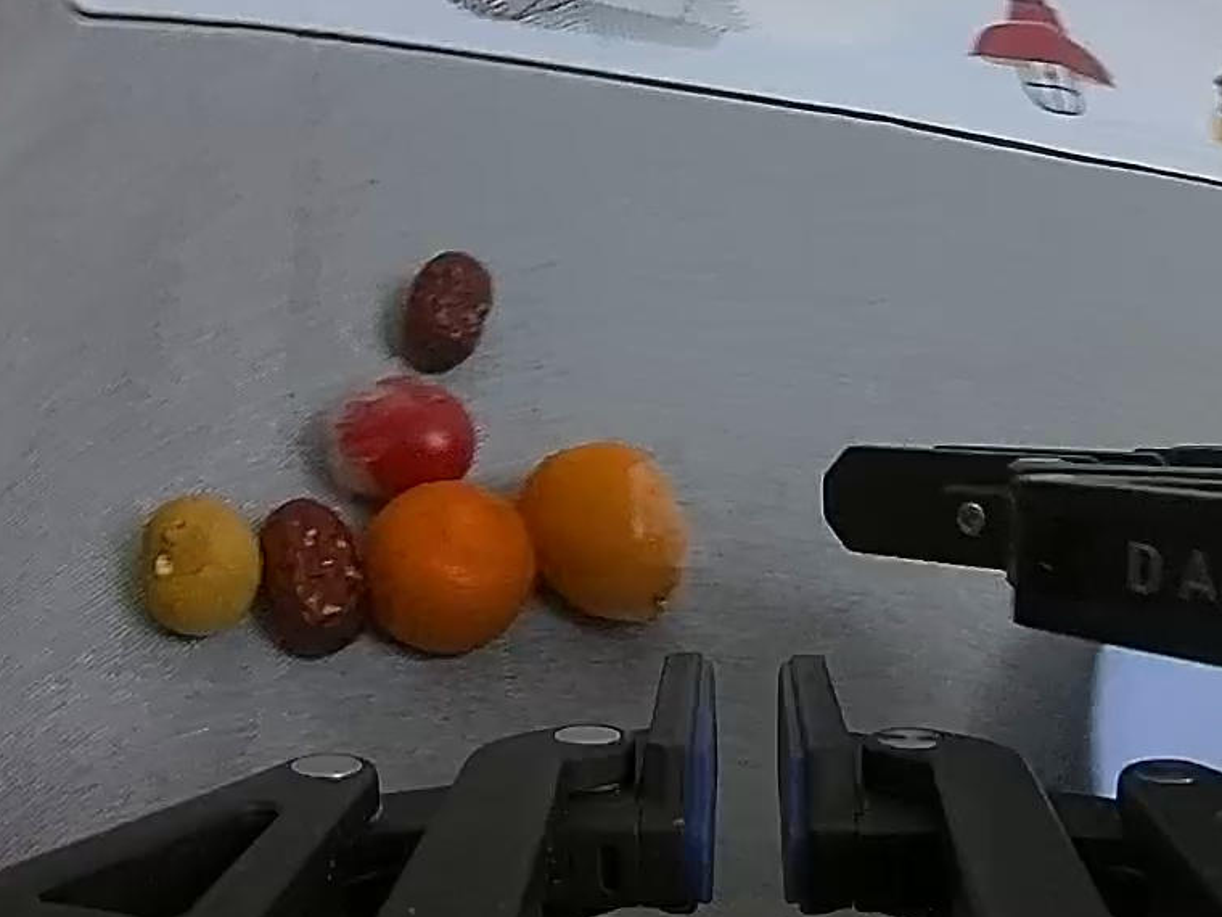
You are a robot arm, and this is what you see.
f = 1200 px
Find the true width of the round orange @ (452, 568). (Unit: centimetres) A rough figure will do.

Close to 4cm.

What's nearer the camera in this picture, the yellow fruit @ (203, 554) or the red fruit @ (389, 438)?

The yellow fruit sits closer.

